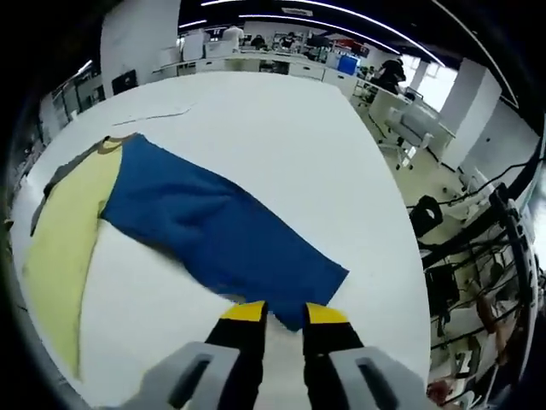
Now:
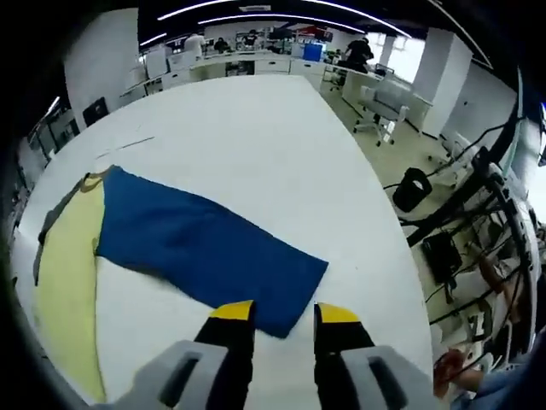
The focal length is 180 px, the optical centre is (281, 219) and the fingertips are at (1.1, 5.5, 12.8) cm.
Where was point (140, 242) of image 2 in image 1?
[150, 212]
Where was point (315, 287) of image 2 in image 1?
[332, 294]
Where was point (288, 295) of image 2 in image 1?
[301, 297]
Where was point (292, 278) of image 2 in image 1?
[308, 280]
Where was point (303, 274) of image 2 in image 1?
[319, 278]
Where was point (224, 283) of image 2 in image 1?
[234, 272]
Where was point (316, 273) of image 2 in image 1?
[333, 279]
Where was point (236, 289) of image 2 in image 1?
[248, 281]
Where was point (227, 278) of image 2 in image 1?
[237, 267]
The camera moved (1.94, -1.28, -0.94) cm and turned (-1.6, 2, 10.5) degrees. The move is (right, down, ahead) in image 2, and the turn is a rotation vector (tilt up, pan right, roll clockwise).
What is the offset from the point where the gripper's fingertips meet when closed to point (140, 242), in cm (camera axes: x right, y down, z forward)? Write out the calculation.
In image 1: (150, 212)
Lens distortion: too large to triangulate
Depth by eye ≈ 17.9 cm
Right of the camera ≈ -18.2 cm
Down from the camera ≈ 2.9 cm
Offset = (right, down, depth) − fingertips = (-18.2, 2.9, 17.9) − (1.1, 5.5, 12.8) = (-19.3, -2.6, 5.1) cm
Between the fingers? no
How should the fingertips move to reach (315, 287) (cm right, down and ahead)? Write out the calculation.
In image 1: (332, 294)
Lens distortion: too large to triangulate
Depth by eye ≈ 16.8 cm
Right of the camera ≈ 3.4 cm
Down from the camera ≈ 6.7 cm
Offset = (right, down, depth) − fingertips = (3.4, 6.7, 16.8) − (1.1, 5.5, 12.8) = (2.3, 1.2, 4.0) cm
Between the fingers? no
